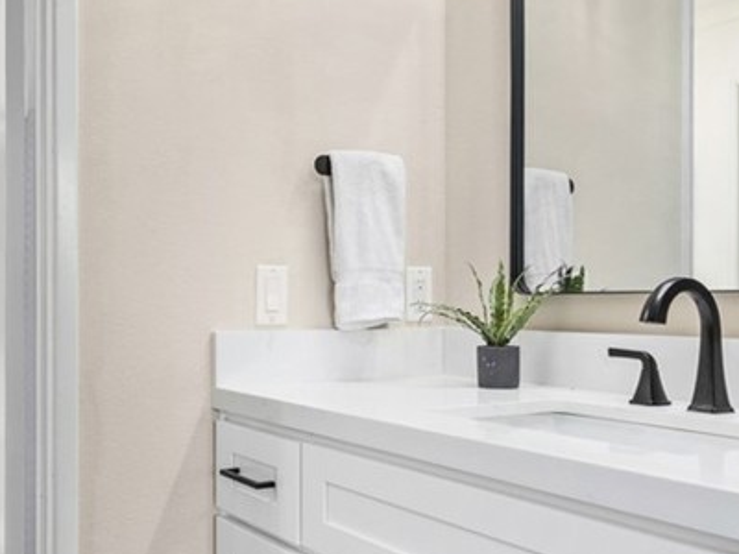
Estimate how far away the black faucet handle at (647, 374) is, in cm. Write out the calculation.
Opposite edges: (608, 348), (669, 404)
Real span ≈ 13.1 cm
Span in the image = √((669 − 608)² + (404 − 348)²) = 83 px
Focal length ≈ 840 px
Distance = focal length × real span ÷ span in the image = 840 × 13.1 ÷ 83 = 132.6 cm
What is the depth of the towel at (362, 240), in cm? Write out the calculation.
Opposite edges: (357, 150), (377, 327)
Real span ≈ 35.5 cm
Span in the image = √((377 − 357)² + (327 − 150)²) = 178 px
Distance = focal length × real span ÷ span in the image = 840 × 35.5 ÷ 178 = 167.5 cm
